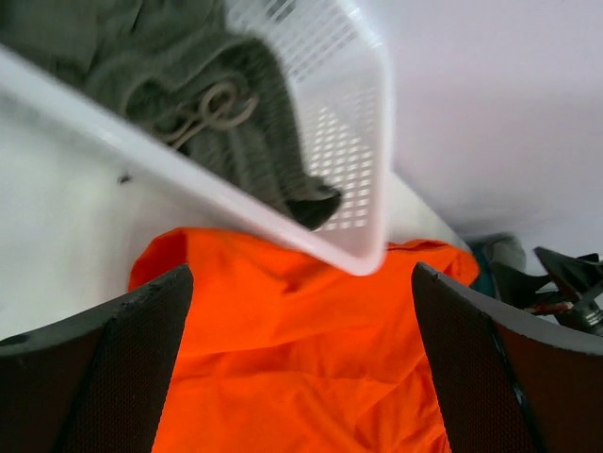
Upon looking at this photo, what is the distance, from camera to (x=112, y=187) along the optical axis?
258 mm

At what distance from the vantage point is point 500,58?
40.2cm

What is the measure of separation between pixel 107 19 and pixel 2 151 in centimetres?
10.1

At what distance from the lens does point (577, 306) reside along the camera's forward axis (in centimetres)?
50.7

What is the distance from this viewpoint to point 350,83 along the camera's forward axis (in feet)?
1.346

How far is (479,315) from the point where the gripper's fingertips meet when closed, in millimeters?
73

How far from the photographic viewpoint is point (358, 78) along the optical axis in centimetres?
40.7

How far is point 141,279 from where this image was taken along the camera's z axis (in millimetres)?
242

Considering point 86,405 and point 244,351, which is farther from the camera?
point 244,351

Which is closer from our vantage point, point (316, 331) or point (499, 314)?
point (499, 314)

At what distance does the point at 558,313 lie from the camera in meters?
0.524

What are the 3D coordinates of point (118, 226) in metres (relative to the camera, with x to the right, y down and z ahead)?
(-0.131, -0.001, 0.255)

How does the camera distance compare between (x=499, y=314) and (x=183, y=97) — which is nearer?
(x=499, y=314)

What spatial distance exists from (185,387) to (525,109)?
486 millimetres

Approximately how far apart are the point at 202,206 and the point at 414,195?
0.426m

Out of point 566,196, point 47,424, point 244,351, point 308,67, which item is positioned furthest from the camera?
point 566,196

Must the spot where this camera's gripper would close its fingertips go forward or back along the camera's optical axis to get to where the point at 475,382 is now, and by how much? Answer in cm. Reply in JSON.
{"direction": "back", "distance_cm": 5.3}

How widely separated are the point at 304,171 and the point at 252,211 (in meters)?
0.101

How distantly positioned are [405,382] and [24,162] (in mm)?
448

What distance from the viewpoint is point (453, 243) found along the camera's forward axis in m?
0.714

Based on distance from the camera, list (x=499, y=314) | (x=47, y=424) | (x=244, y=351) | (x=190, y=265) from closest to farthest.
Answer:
(x=47, y=424), (x=499, y=314), (x=190, y=265), (x=244, y=351)

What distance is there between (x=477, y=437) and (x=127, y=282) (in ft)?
0.754

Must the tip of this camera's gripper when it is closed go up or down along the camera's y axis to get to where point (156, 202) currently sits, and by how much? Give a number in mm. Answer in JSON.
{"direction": "up", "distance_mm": 37}

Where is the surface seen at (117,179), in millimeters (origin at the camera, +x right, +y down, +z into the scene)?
(-135, -34, 262)

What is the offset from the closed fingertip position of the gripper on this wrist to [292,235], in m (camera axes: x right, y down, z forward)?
(-0.006, -0.013, 0.085)

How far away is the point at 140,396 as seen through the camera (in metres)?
0.104

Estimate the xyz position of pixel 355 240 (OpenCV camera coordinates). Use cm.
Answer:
(4.2, 1.0, 30.8)
